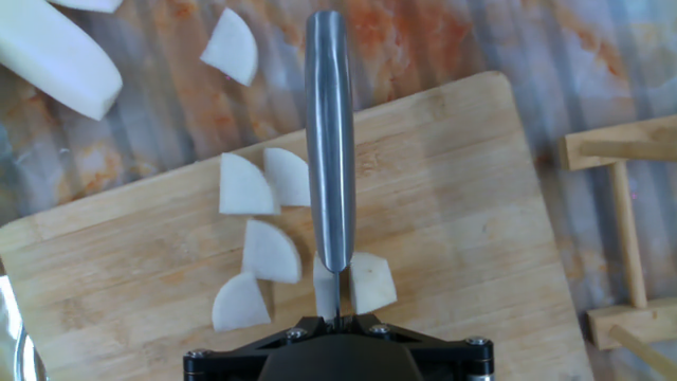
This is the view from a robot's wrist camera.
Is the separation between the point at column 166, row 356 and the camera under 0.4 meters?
yes

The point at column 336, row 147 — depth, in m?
0.159 meters

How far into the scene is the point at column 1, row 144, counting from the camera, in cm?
31.9 centimeters

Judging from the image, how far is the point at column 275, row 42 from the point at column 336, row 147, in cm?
17.1 centimeters

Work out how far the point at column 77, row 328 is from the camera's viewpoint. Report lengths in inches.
12.1 inches

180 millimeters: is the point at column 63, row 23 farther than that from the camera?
yes

